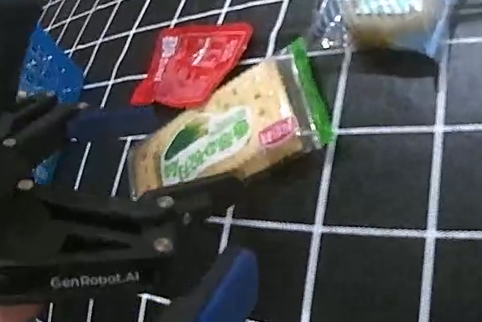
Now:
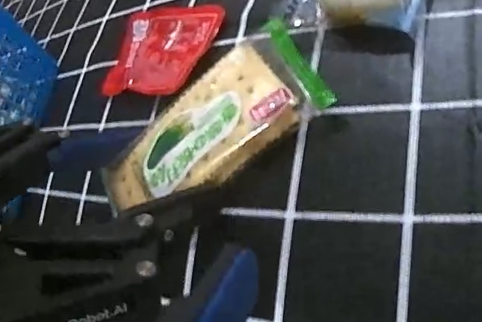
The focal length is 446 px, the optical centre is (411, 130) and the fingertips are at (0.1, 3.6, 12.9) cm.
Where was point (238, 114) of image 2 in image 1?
[248, 132]
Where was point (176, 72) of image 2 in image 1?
[203, 87]
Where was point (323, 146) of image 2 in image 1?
[348, 164]
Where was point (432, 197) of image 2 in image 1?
[454, 214]
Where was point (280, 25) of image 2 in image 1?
[302, 45]
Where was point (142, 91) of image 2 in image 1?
[170, 104]
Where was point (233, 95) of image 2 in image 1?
[247, 110]
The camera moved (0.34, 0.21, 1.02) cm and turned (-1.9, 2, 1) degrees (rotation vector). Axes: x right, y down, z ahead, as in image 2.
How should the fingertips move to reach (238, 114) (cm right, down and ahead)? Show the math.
Match in image 1: (248, 132)
Lens distortion: too large to triangulate
Depth by eye ≈ 19.1 cm
Right of the camera ≈ -7.8 cm
Down from the camera ≈ -0.7 cm
Offset = (right, down, depth) - fingertips = (-7.8, -0.7, 19.1) - (0.1, 3.6, 12.9) = (-7.9, -4.3, 6.2) cm
Would the fingertips close on that exact spot? no
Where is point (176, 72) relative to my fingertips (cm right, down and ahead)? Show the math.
Match in image 1: (203, 87)
Lens distortion: too large to triangulate
Depth by eye ≈ 22.3 cm
Right of the camera ≈ -13.1 cm
Down from the camera ≈ -3.2 cm
Offset = (right, down, depth) - fingertips = (-13.1, -3.2, 22.3) - (0.1, 3.6, 12.9) = (-13.2, -6.8, 9.4) cm
Would the fingertips close on that exact spot? no
